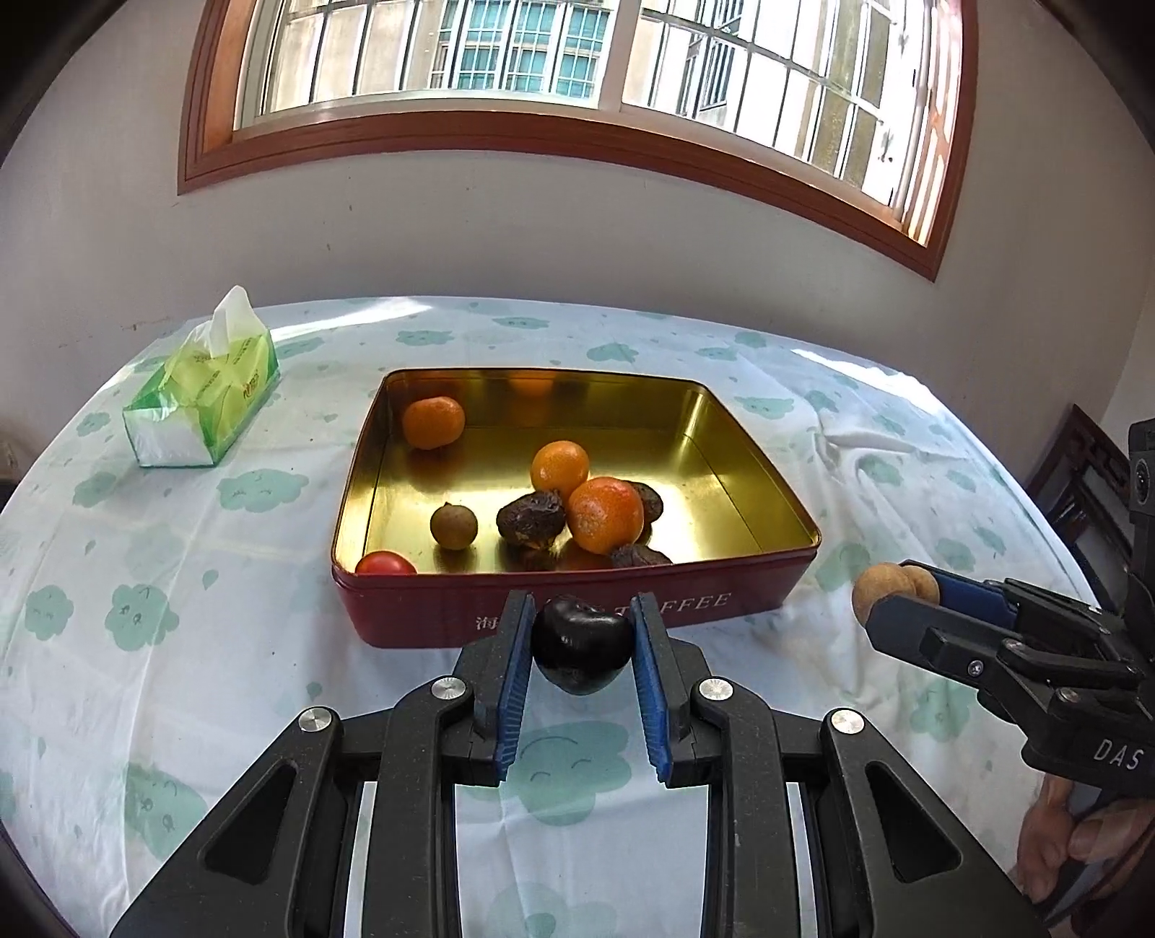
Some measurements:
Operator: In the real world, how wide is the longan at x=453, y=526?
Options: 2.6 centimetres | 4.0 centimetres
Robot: 2.6 centimetres
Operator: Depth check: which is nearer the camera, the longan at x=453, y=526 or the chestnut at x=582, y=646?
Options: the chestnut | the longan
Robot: the chestnut
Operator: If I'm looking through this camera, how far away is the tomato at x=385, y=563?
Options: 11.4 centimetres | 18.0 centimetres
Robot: 18.0 centimetres
